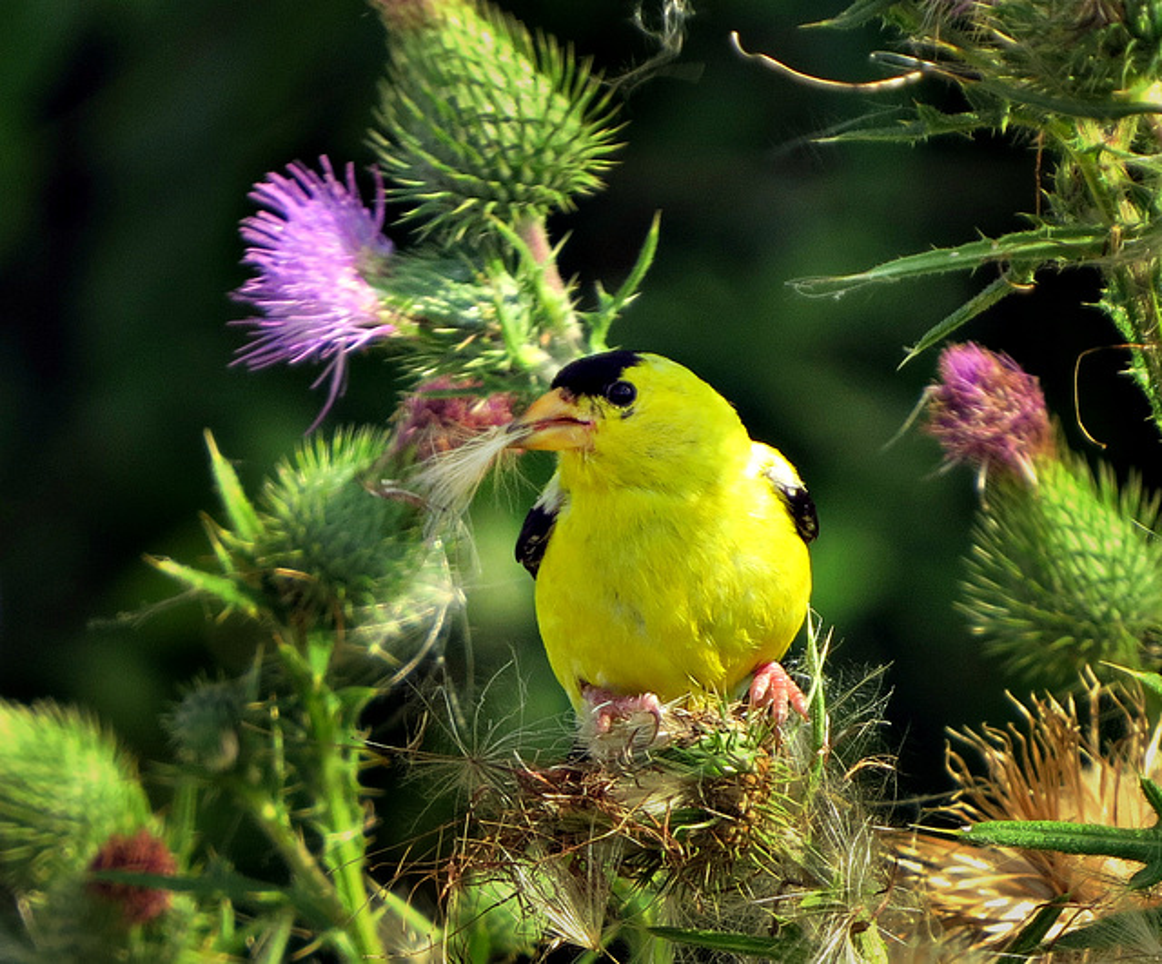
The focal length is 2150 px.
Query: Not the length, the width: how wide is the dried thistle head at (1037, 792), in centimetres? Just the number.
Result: 4.1
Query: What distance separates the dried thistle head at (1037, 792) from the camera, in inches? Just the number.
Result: 13.7
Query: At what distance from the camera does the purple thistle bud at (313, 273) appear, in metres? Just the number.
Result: 0.400
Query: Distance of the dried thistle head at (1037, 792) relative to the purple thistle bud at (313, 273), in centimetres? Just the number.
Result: 16.1
